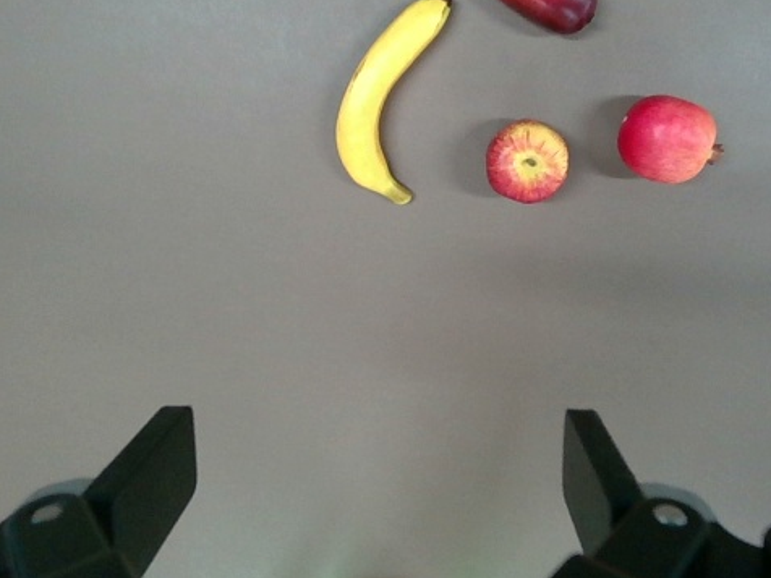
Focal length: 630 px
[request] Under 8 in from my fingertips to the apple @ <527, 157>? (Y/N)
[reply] N
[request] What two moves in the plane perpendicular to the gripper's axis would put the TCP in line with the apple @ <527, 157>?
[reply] 101 mm to the right, then 69 mm up.
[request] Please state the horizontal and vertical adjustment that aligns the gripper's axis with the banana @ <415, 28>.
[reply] 7 mm to the right, then 180 mm up.
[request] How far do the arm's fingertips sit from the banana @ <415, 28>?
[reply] Roughly 434 mm.
